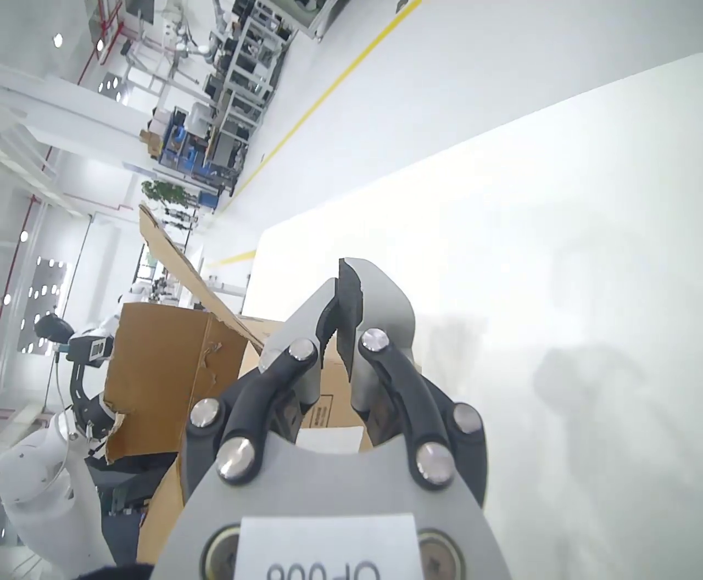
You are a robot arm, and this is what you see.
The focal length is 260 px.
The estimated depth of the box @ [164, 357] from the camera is 39.8 cm.
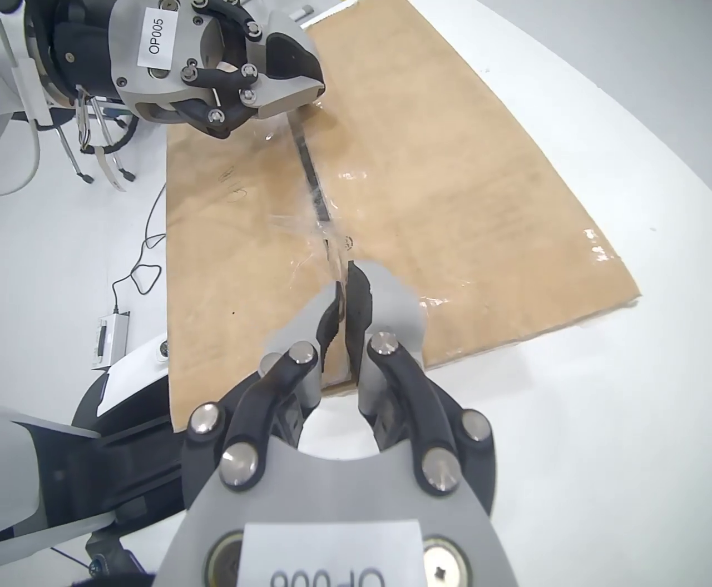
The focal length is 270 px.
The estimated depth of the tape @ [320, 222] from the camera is 16.3 cm.
